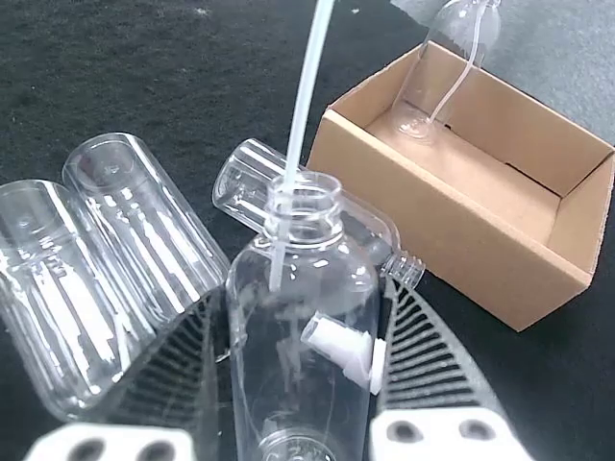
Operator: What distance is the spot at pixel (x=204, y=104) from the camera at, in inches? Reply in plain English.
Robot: The spot at pixel (x=204, y=104) lies at roughly 11.0 inches from the camera.
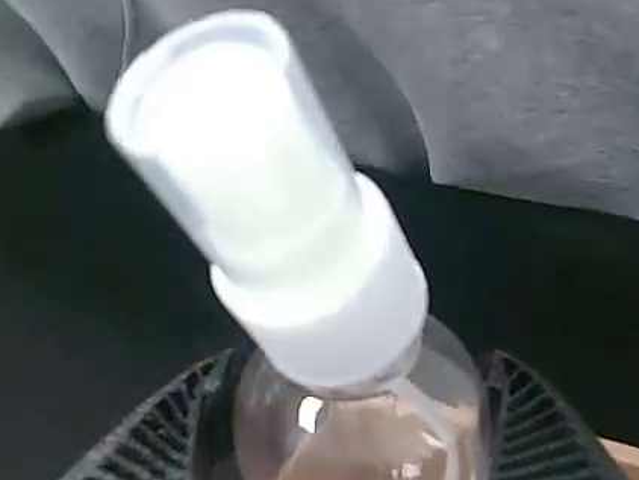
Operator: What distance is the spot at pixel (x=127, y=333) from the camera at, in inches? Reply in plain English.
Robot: The spot at pixel (x=127, y=333) lies at roughly 12.2 inches from the camera.
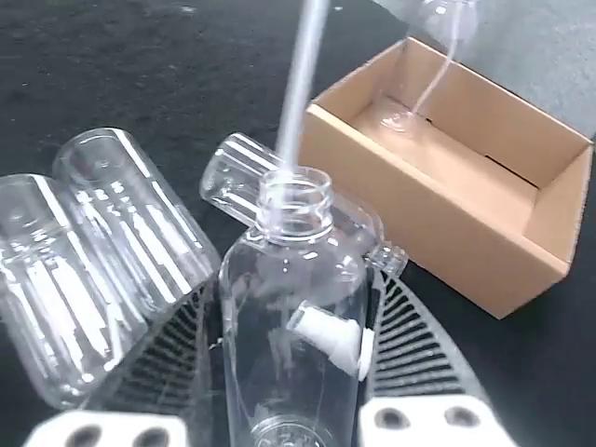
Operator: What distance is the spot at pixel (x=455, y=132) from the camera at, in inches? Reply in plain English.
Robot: The spot at pixel (x=455, y=132) lies at roughly 13.4 inches from the camera.
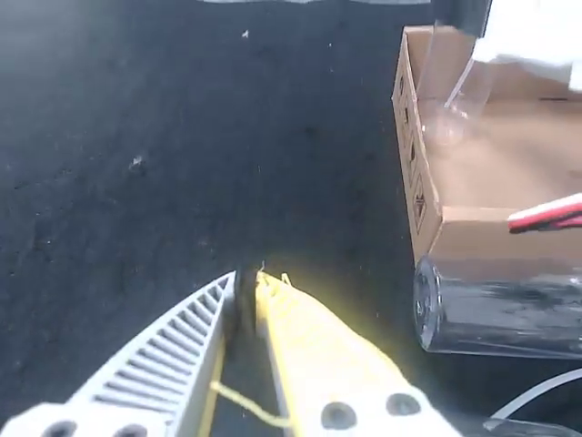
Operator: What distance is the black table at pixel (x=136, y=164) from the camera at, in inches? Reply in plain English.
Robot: The black table at pixel (x=136, y=164) lies at roughly 11.1 inches from the camera.
